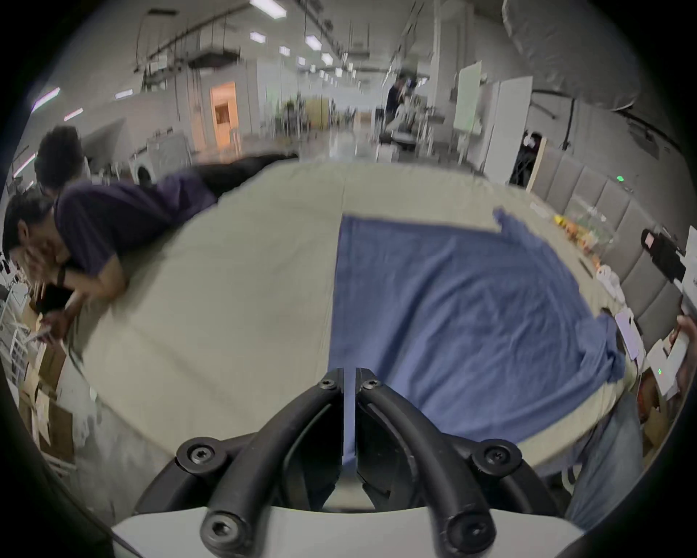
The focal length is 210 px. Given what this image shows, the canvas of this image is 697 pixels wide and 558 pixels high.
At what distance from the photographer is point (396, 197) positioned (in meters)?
0.57

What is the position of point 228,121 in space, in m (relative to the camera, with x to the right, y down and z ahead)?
(-3.870, -5.091, 4.595)

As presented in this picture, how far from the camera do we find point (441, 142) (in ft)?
14.01

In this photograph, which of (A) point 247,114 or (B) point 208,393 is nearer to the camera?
(B) point 208,393

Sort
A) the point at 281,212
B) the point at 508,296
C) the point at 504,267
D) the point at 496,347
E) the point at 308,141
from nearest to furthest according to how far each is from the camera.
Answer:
the point at 496,347, the point at 508,296, the point at 504,267, the point at 281,212, the point at 308,141

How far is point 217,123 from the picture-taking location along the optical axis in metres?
4.52

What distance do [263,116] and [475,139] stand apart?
19.136 ft

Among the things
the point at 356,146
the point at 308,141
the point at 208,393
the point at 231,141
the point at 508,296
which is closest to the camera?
the point at 208,393

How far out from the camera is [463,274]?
0.34 m

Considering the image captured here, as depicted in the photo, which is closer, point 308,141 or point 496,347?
point 496,347

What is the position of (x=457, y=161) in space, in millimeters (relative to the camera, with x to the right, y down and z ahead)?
(2134, -2318, 3253)

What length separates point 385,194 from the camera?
582mm

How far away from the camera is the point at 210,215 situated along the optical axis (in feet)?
1.62

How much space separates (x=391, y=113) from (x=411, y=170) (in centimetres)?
374.7

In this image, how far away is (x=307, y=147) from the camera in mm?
3620

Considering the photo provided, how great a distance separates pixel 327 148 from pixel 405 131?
5.240 feet

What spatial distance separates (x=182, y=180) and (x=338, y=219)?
1.750ft

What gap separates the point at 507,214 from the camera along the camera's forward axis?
1.767 ft

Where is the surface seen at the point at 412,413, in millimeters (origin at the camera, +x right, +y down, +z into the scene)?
(23, 49, 63)

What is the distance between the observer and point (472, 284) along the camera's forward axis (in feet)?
1.06

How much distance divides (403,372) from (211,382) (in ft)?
0.77

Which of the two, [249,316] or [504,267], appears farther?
[504,267]

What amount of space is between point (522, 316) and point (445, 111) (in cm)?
564.9
